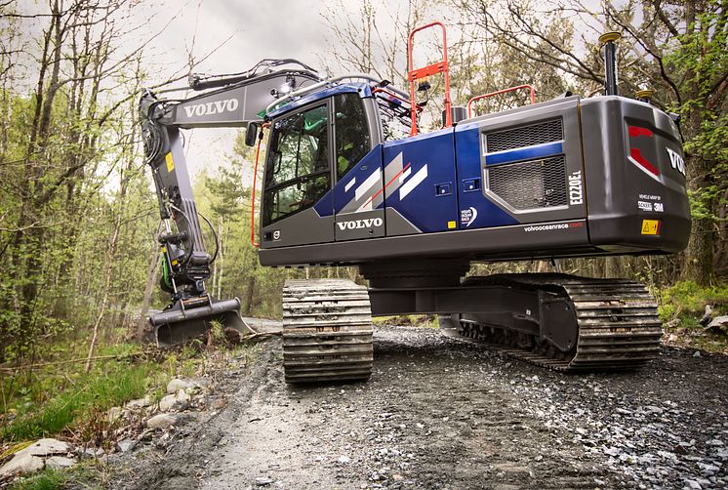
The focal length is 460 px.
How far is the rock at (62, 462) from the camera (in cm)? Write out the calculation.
Edges: (44, 462), (76, 462)
Actual size ≈ 19.7 cm
Size in the image = 76 − 44 = 32 px
Distance from the camera = focal length × actual size / size in the image = 460 × 19.7 / 32 = 283.2 cm
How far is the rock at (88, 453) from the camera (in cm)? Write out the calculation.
Edges: (77, 452), (103, 453)
Actual size ≈ 16.9 cm
Size in the image = √((103 − 77)² + (453 − 452)²) = 26 px
Distance from the camera = focal length × actual size / size in the image = 460 × 16.9 / 26 = 299.0 cm
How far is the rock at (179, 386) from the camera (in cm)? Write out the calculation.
Edges: (166, 389), (194, 381)
Actual size ≈ 30.0 cm
Size in the image = √((194 − 166)² + (389 − 381)²) = 29 px
Distance from the camera = focal length × actual size / size in the image = 460 × 30.0 / 29 = 475.9 cm
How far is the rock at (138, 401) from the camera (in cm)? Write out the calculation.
Edges: (125, 406), (151, 398)
Actual size ≈ 26.4 cm
Size in the image = √((151 − 125)² + (406 − 398)²) = 27 px
Distance from the camera = focal length × actual size / size in the image = 460 × 26.4 / 27 = 449.8 cm
